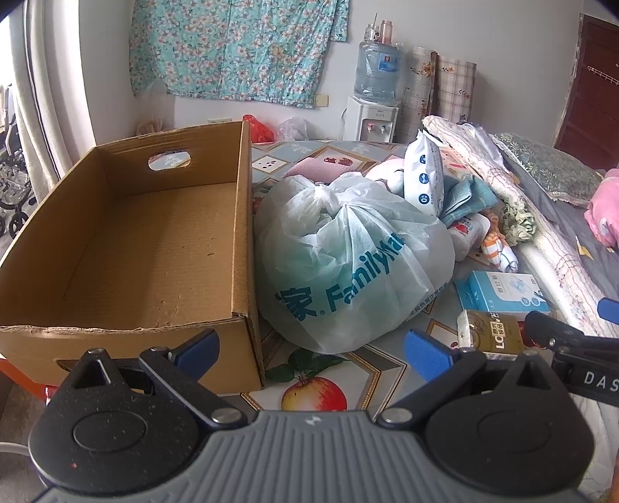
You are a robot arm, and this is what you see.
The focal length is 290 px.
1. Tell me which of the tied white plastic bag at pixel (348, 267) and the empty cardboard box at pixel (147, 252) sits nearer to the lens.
tied white plastic bag
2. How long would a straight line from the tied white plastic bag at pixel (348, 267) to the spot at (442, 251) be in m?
0.108
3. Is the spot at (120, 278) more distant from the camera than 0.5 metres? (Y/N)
N
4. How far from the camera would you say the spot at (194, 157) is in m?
0.438
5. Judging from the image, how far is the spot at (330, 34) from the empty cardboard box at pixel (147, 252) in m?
1.782
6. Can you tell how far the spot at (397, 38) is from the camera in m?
1.406
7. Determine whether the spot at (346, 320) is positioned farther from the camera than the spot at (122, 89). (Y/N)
N
